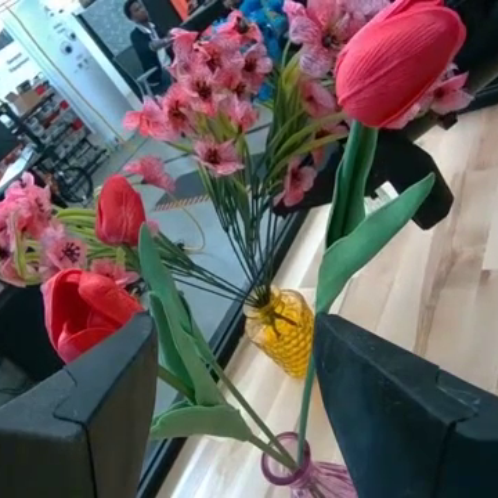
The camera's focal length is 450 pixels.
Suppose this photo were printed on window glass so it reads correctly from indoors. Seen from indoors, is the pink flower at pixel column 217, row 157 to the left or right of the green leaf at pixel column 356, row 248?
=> left
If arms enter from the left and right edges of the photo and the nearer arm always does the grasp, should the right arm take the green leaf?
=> yes
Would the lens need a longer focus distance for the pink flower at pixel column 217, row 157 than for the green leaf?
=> yes
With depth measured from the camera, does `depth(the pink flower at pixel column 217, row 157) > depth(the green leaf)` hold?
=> yes
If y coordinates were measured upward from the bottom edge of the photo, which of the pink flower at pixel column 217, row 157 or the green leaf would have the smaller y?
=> the green leaf
